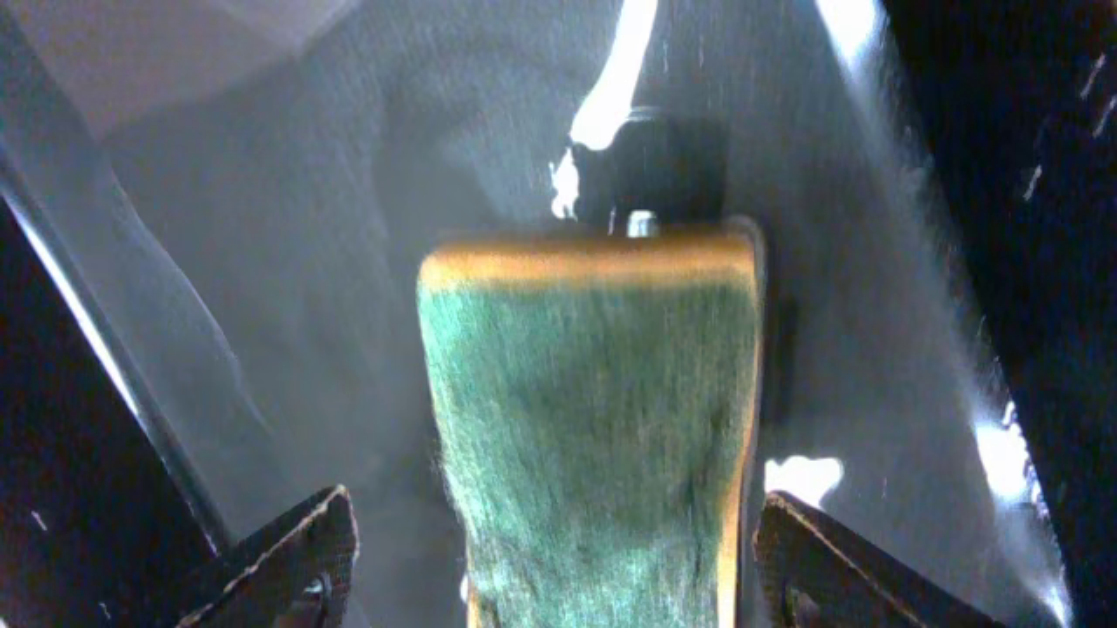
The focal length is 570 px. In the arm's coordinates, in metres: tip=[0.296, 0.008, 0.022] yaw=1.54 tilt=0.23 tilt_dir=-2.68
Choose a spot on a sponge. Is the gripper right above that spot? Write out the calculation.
Sponge: pixel (594, 402)
Going straight down, the gripper lands at: (554, 507)
Offset right in the picture ≈ 0.006 m
Offset up in the picture ≈ 0.020 m
Picture right, in the arm's axes = (cos(yaw), sin(yaw)) = (cos(1.54), sin(1.54)) = (0.031, 1.000)
Picture up, in the arm's axes = (-sin(yaw), cos(yaw)) = (-1.000, 0.031)
Move = offset right * picture right + offset up * picture up = 0.006 * (0.031, 1.000) + 0.020 * (-1.000, 0.031) = (-0.020, 0.007) m
New position = tip + move = (0.296, 0.008) + (-0.020, 0.007) = (0.276, 0.015) m
Length of the move = sqrt((-0.020)^2 + 0.007^2) = 0.021 m
Lined up (within 0.02 m)? 0.021 >= 0.02, so no
